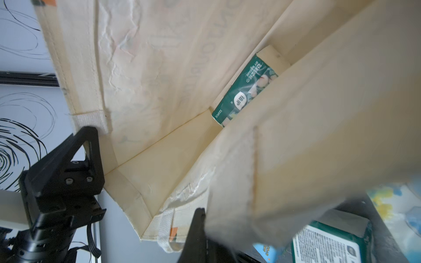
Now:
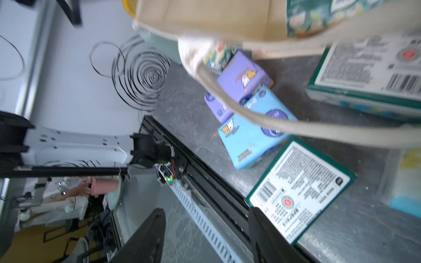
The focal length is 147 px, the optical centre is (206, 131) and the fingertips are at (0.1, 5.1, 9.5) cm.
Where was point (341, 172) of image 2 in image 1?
[346, 239]
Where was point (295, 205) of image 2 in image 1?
out of view
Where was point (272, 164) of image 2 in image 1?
[292, 249]
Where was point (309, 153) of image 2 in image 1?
[310, 227]
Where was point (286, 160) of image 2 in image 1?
[298, 240]
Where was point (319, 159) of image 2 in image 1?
[320, 231]
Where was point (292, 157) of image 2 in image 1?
[300, 236]
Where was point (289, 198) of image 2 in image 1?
out of view
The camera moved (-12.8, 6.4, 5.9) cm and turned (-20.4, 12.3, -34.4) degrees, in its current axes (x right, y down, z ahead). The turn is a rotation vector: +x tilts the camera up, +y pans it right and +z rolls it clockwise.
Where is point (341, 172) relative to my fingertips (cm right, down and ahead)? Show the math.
Match in image 1: (346, 239)
Lens distortion: small
With the camera's turn undone = (346, 239) rotated by (20.4, -12.3, 34.4) degrees = (232, 201)
Parallax in x = 232 - 341 = -109 px
Pixels from centre = 232 - 206 = 26 px
Depth = (focal length * move right - pixels from centre * move ahead) / parallax = (147 * (-12.8) - 26 * 5.9) / (-109) = (-1881.6 - 153.4) / (-109) = -2035 / (-109) = 18.7 cm
Right of the camera: about 17.3 cm
Down from the camera: about 4.9 cm
From the fingertips = (right, down, depth) - fingertips = (17.3, 4.9, 18.7) - (0.1, 5.1, 9.5) = (17.2, -0.2, 9.2) cm
Between the fingers? no
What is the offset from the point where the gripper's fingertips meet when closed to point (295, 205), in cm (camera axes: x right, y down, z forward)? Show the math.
Match in image 1: out of view, so can't triangulate
Depth: about 21.6 cm
Right of the camera: about 13.2 cm
Down from the camera: about 10.3 cm
From the fingertips = (right, down, depth) - fingertips = (13.2, 10.3, 21.6) - (0.1, 5.1, 9.5) = (13.1, 5.2, 12.1) cm
Between the fingers? no
